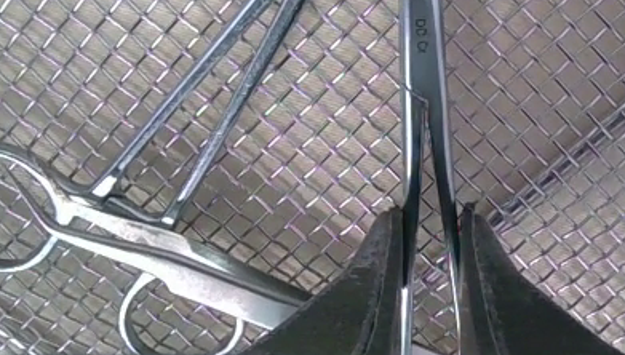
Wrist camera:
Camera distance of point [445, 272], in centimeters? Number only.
15.7

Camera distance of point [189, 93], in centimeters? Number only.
14.6

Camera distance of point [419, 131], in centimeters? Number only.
13.9

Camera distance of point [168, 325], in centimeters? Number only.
17.6

